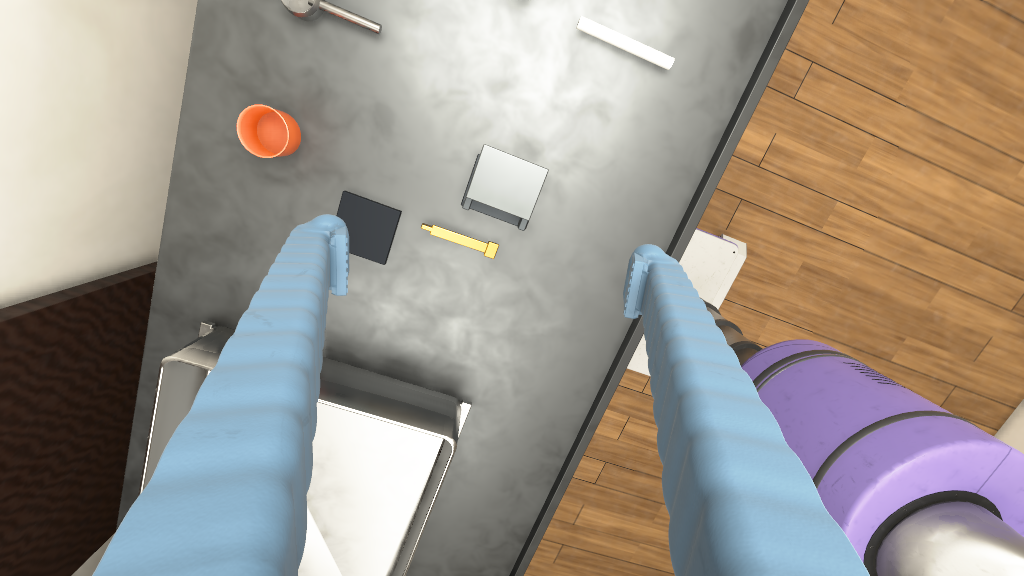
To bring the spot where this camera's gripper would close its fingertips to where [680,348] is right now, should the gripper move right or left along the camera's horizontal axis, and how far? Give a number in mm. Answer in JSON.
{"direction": "right", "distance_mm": 71}

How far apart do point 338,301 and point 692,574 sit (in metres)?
0.778

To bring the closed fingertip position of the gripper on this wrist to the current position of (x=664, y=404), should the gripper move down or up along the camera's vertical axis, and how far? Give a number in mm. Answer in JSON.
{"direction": "down", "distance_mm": 55}

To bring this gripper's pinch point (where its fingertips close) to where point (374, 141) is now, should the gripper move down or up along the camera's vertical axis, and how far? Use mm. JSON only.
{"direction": "up", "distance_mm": 222}

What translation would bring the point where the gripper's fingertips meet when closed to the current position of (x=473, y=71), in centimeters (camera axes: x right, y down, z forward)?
(-4.6, -32.4, 37.2)

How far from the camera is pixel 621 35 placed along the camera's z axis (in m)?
0.654

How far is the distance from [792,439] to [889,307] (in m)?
1.626

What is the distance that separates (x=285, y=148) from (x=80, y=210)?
34.13 inches

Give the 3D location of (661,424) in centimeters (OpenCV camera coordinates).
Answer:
(4.7, 4.3, 13.5)

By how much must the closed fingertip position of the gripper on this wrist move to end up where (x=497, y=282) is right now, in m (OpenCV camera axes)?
(-0.012, 0.008, 0.474)

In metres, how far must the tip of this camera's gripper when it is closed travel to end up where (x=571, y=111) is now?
0.492

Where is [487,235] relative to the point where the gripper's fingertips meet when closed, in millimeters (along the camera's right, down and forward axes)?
(-28, -74, 448)

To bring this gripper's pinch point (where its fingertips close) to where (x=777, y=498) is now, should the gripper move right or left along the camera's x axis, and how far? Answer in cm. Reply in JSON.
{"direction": "right", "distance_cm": 6.4}

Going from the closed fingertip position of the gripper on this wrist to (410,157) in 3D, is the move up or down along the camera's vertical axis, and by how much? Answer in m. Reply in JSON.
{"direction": "up", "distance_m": 0.198}

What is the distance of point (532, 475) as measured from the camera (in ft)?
2.959

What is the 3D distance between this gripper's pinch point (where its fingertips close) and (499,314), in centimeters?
49.7

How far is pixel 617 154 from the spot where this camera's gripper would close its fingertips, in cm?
50.5

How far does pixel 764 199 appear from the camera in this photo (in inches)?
66.14

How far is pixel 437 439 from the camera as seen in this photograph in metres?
0.857

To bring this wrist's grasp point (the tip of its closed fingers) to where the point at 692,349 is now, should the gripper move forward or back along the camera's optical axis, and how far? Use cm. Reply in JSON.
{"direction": "back", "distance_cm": 16.0}
